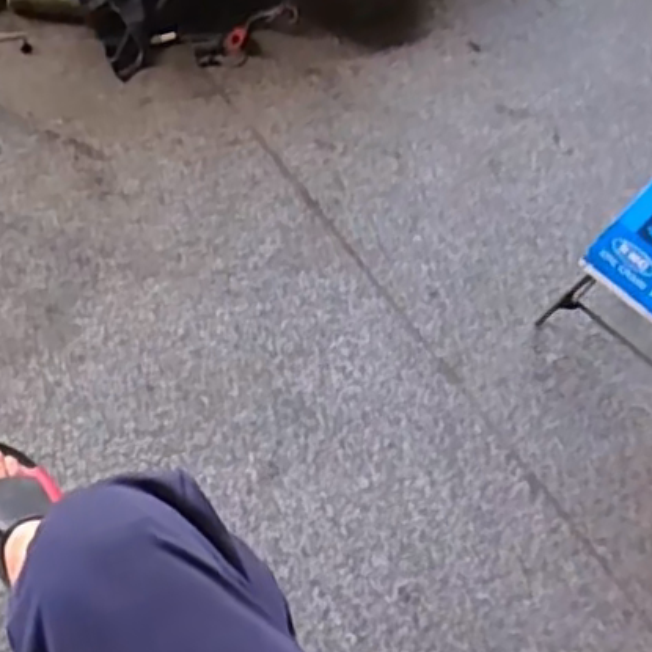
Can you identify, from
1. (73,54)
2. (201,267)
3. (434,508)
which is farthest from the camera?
(73,54)

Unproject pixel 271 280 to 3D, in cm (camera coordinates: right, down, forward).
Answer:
(-7.0, -5.8, 118.1)

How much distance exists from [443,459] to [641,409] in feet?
0.946

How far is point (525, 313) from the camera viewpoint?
1232mm

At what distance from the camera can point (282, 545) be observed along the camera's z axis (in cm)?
101.7

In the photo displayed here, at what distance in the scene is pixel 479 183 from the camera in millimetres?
1328

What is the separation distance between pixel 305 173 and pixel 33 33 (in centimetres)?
46.6

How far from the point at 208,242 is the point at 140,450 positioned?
0.293 meters

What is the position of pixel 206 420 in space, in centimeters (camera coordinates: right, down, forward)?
(-13.7, 10.7, 107.0)

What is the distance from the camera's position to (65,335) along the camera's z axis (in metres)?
1.089

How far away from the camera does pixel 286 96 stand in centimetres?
134.7

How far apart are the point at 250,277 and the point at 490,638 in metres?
0.495

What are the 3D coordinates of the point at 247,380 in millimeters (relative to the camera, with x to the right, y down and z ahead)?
(-93, 64, 1103)

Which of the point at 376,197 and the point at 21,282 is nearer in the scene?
the point at 21,282

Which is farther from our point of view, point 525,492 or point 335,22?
point 335,22

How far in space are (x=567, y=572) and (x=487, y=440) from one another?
0.534 ft

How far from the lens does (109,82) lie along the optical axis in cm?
130.0

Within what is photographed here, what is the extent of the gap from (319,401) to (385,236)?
0.870ft

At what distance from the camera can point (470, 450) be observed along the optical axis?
1.111 metres

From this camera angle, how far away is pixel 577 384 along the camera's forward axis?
117.6cm

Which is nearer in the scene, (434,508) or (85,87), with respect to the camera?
(434,508)

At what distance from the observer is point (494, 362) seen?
46.34 inches

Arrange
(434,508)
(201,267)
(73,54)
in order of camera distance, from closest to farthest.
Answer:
(434,508) < (201,267) < (73,54)
